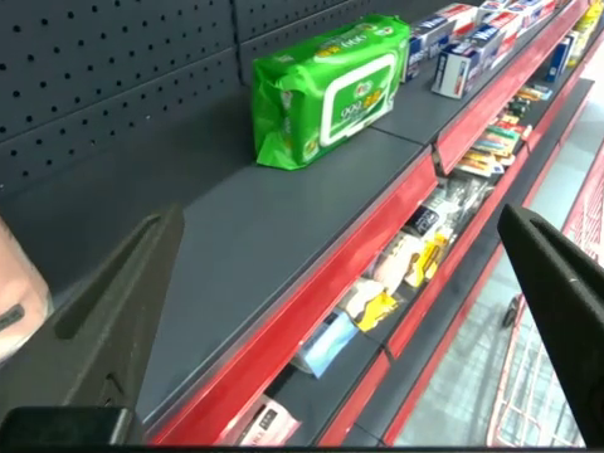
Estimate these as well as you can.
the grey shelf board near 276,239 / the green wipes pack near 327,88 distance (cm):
15
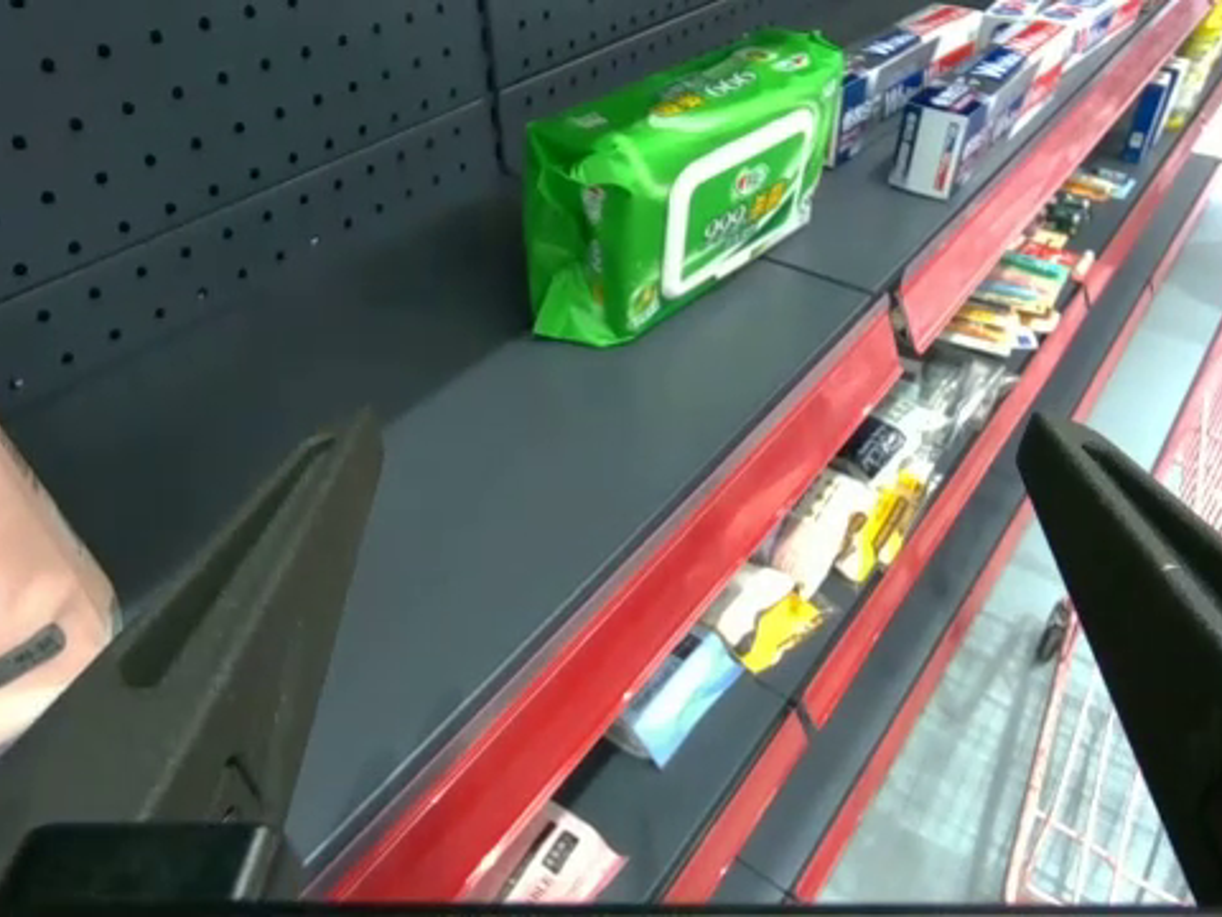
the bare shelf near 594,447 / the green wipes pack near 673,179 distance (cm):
13
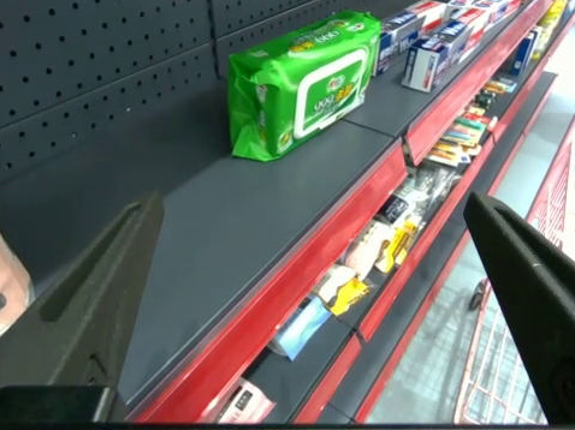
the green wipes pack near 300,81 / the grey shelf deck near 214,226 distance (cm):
16
